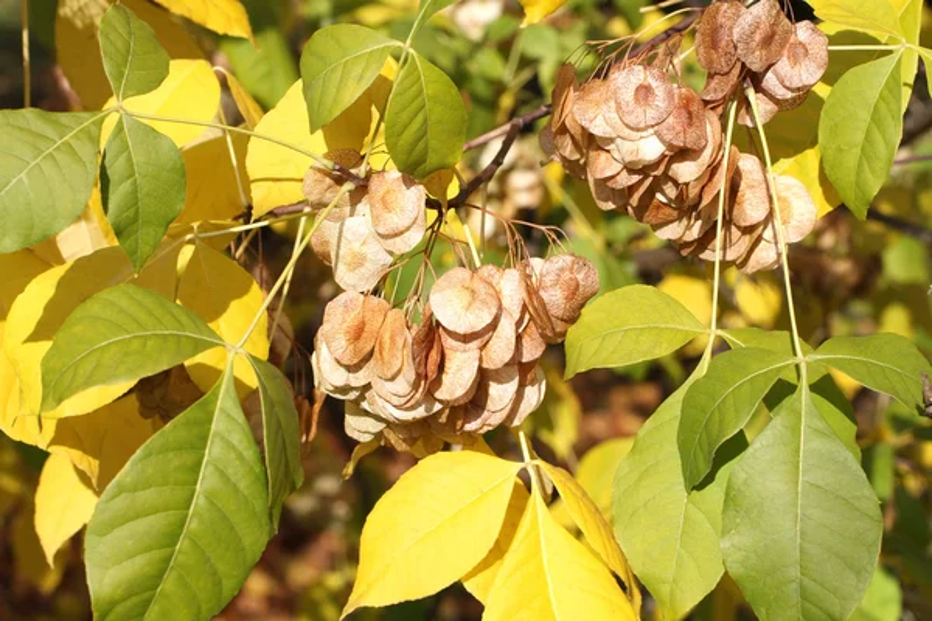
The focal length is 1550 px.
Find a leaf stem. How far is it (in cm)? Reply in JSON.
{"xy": [778, 232], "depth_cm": 46.9}
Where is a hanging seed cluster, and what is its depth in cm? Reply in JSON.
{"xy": [451, 329], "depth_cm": 44.3}
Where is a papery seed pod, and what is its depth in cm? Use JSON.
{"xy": [359, 256], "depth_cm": 46.7}
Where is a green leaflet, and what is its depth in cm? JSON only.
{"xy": [120, 342], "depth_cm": 42.2}
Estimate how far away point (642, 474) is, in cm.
44.3
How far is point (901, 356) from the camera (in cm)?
43.0
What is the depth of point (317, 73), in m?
0.446
